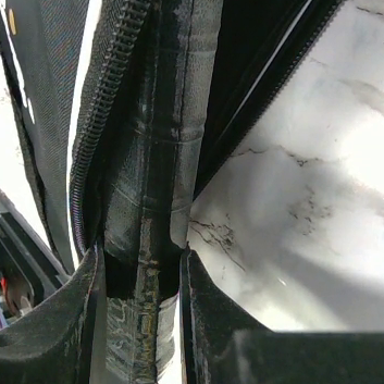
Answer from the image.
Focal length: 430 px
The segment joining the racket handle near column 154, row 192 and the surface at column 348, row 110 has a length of 6.1 centimeters.
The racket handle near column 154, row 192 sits 11.8 centimeters from the camera.
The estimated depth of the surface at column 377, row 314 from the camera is 13.0 centimeters.
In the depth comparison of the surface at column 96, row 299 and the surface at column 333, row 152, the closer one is the surface at column 96, row 299.
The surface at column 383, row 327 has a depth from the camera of 12.9 centimeters.
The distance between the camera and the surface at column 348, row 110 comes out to 12.6 centimeters.
